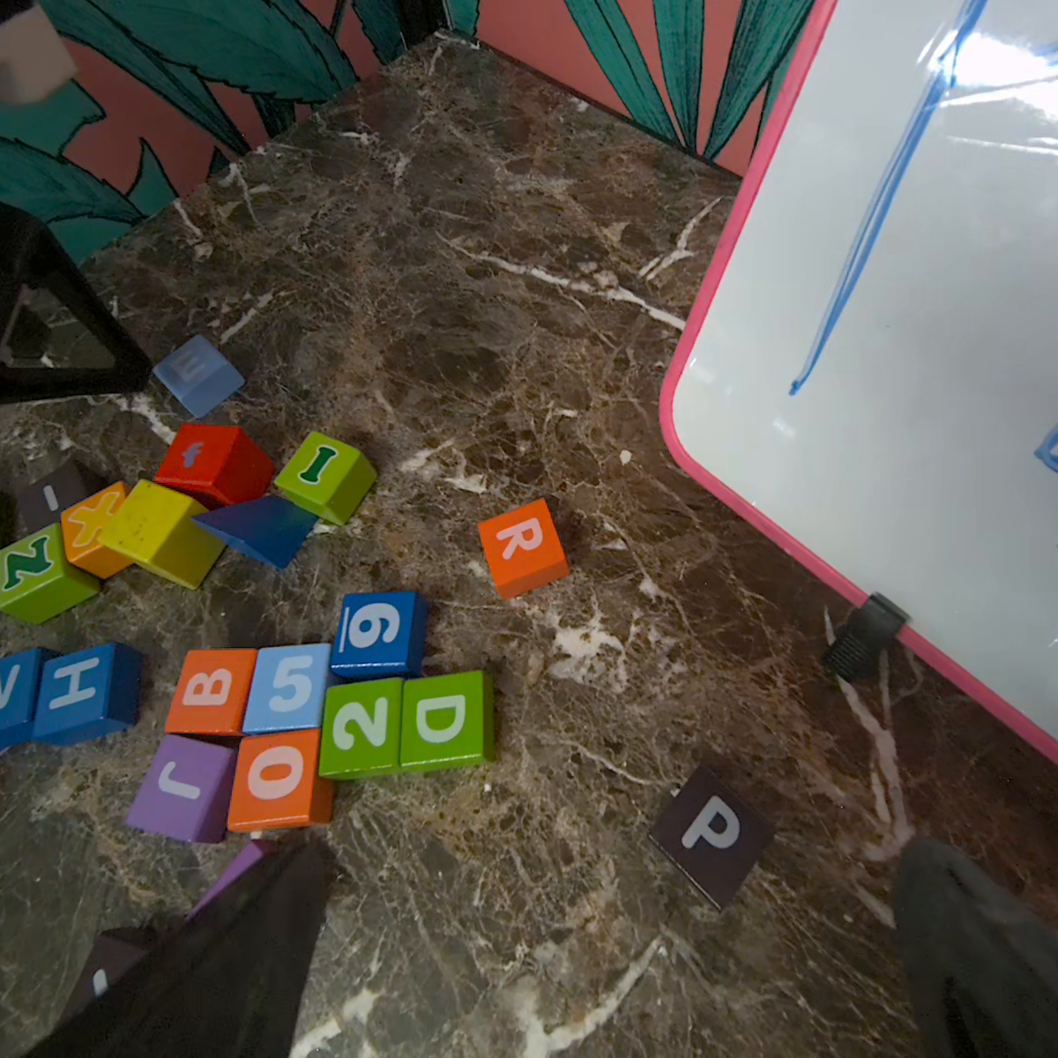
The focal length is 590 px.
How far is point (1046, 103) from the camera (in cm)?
14.3
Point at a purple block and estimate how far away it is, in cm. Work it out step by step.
Position in the image: (189, 780)
Opposite edges: (145, 779), (229, 799)
Size in pixels = sqrt((229 - 145)**2 + (799 - 779)**2) = 86 px
Physical size ~ 3.2 cm
Distance from the camera = focal length * physical size / size in pixels = 590 * 3.2 / 86 = 22.0 cm
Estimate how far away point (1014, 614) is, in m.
0.178
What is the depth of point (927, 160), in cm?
16.0
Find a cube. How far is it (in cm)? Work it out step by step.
Position in the image: (324, 479)
Opposite edges: (294, 455), (360, 500)
Size in pixels = sqrt((360 - 294)**2 + (500 - 455)**2) = 80 px
Physical size ~ 3.4 cm
Distance from the camera = focal length * physical size / size in pixels = 590 * 3.4 / 80 = 25.1 cm
